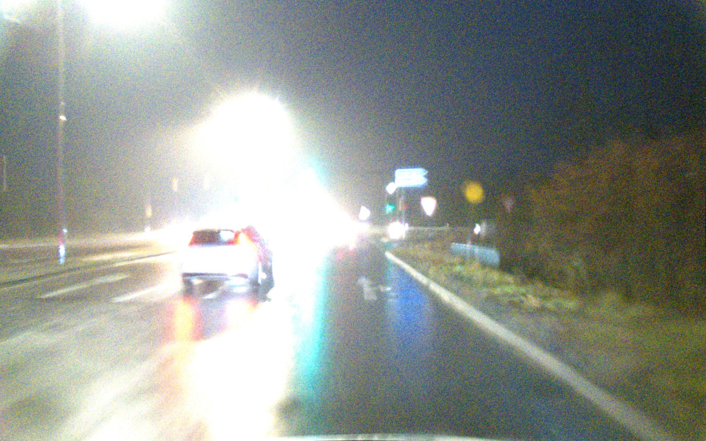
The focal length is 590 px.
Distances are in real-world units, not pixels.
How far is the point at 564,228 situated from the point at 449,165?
3411 cm

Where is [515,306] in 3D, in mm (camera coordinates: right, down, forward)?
(2399, 1305, 9072)

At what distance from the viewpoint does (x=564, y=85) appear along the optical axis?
36.3 m

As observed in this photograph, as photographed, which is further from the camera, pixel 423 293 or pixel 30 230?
pixel 30 230

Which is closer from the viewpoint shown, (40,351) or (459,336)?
(40,351)

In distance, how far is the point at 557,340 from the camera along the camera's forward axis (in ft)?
22.5

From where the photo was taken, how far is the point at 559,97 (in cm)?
3730

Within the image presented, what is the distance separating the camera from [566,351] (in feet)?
21.2

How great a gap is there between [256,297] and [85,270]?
864cm

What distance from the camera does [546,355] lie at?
21.8ft

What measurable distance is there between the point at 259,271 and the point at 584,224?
295 inches

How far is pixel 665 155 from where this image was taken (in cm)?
1328

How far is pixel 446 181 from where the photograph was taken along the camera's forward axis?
4854 centimetres

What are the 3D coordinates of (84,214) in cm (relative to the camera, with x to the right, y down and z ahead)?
(-3131, -24, 6777)

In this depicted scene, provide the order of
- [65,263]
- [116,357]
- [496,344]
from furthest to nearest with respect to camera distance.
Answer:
1. [65,263]
2. [496,344]
3. [116,357]

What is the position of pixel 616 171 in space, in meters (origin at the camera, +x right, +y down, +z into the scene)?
(5.57, -0.94, 12.84)

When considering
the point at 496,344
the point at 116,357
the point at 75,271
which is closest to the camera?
the point at 116,357

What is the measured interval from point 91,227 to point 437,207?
41714 millimetres

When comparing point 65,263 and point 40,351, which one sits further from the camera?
point 65,263

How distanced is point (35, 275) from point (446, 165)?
3694 centimetres

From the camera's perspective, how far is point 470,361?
6715mm

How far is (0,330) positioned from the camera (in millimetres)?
8290

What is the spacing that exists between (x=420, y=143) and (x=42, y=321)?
135ft
